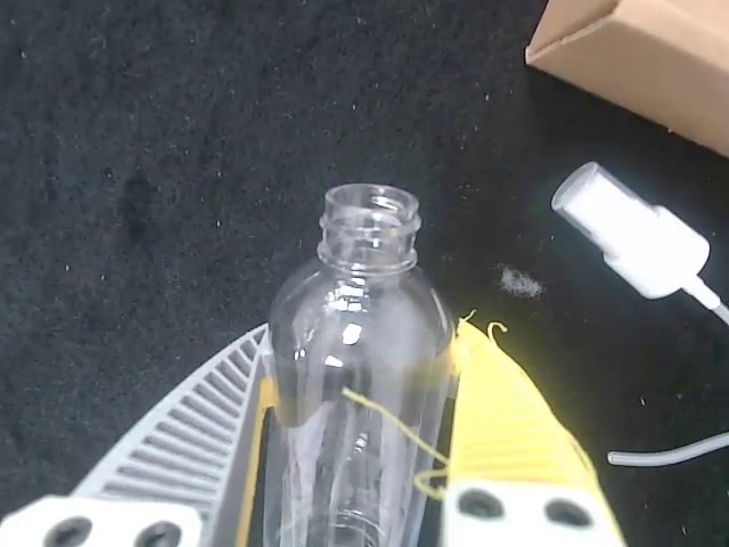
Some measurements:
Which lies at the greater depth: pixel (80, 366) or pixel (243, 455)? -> pixel (80, 366)
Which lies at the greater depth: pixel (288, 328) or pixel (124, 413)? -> pixel (124, 413)
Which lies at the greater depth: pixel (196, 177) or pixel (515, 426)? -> pixel (196, 177)
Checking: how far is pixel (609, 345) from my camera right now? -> approximately 16.9 cm
